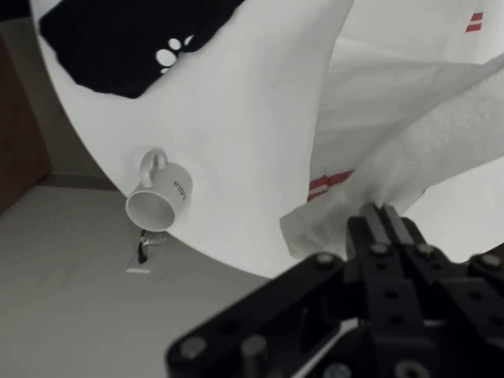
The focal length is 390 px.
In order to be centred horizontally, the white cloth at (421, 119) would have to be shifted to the left.
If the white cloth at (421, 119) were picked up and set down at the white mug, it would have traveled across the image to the left.
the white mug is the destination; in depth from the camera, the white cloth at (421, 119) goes farther
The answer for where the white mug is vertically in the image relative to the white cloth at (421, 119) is down.
